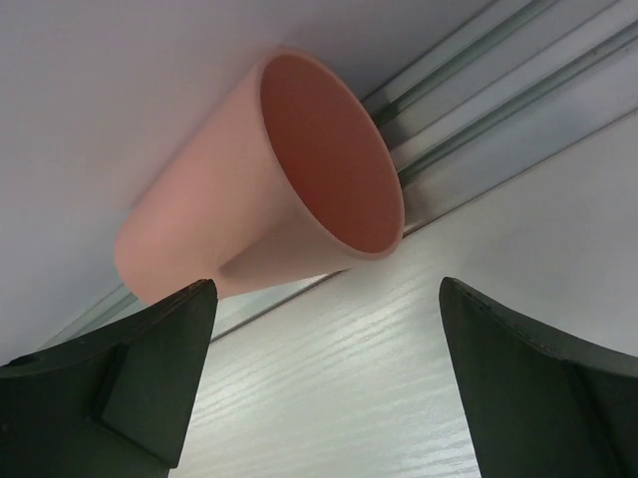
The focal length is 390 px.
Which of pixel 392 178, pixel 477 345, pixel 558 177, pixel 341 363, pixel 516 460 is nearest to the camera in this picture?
pixel 516 460

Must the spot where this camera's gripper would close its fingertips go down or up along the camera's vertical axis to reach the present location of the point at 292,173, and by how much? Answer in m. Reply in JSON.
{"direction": "up", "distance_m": 0.051}

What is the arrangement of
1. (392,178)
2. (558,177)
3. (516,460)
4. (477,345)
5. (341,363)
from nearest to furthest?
(516,460)
(477,345)
(558,177)
(392,178)
(341,363)

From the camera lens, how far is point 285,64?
142 mm

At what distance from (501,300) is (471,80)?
0.305 feet

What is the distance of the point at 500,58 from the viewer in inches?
6.21

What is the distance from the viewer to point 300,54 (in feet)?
0.468

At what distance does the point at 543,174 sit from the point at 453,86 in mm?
56

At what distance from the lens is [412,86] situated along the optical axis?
17.8cm

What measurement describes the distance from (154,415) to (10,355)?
0.318m

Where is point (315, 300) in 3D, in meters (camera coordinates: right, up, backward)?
(-0.004, -0.030, -0.192)

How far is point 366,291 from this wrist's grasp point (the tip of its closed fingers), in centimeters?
3.6

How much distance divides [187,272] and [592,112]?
0.166 m

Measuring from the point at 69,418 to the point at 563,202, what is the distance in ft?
0.518

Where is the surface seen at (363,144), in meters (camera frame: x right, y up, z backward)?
(0.017, 0.042, -0.173)

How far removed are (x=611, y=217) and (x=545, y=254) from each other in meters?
0.024

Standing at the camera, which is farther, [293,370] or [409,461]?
[293,370]

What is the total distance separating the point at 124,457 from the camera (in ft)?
0.277

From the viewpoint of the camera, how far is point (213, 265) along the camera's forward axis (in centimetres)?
15.3

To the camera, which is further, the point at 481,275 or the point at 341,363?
the point at 341,363

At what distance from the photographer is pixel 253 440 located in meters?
0.220

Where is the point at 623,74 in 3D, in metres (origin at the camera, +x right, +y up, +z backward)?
(0.106, 0.059, -0.136)

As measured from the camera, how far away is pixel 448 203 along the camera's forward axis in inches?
6.40

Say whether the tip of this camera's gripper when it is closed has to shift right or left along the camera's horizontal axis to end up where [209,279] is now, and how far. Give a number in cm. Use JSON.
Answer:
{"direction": "left", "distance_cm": 4.7}

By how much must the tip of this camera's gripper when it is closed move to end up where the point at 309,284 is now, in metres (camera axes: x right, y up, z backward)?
(-0.008, -0.003, -0.044)

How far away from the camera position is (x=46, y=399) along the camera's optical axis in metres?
0.061

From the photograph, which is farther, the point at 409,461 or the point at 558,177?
the point at 409,461
